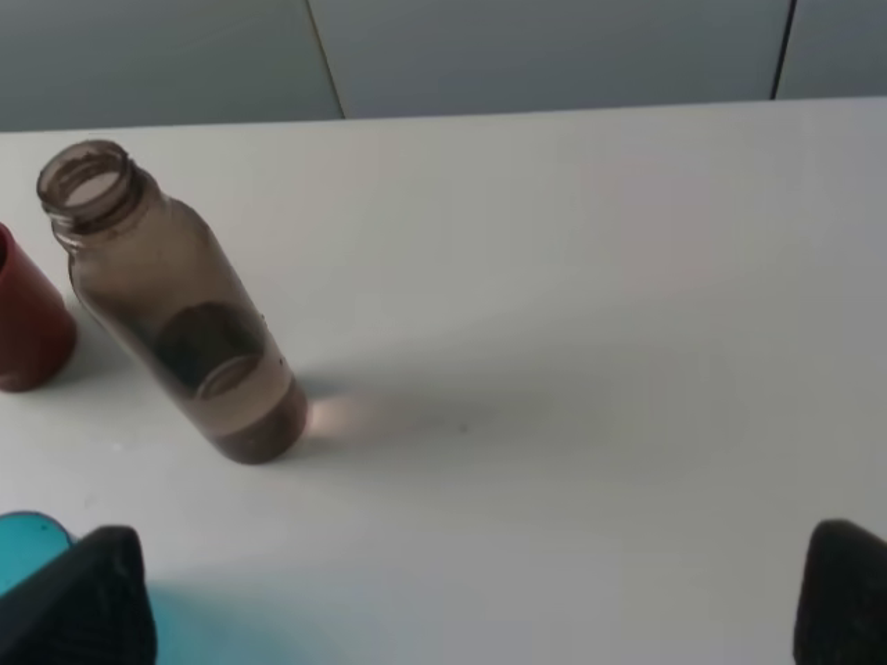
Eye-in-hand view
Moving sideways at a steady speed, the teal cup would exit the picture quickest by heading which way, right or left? left
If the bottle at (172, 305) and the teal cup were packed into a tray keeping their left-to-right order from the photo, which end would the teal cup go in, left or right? left
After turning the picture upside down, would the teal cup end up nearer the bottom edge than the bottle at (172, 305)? no
